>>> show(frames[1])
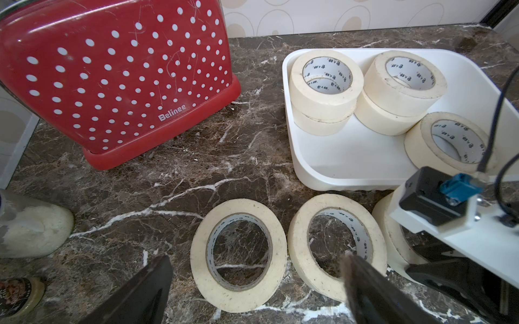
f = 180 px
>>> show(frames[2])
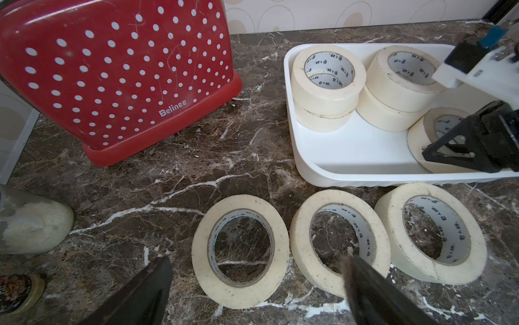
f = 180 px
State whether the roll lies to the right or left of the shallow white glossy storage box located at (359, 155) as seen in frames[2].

left

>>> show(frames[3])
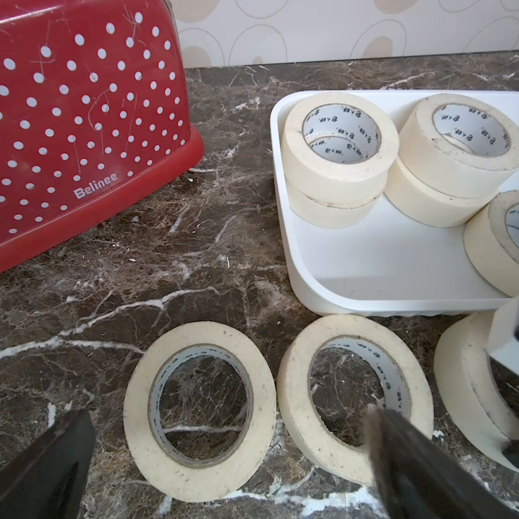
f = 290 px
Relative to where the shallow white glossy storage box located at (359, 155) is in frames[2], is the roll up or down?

down

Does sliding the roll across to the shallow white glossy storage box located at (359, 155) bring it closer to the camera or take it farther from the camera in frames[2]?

farther

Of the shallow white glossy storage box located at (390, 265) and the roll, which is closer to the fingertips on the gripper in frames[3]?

roll

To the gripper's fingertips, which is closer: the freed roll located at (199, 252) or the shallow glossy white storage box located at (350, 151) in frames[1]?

freed roll

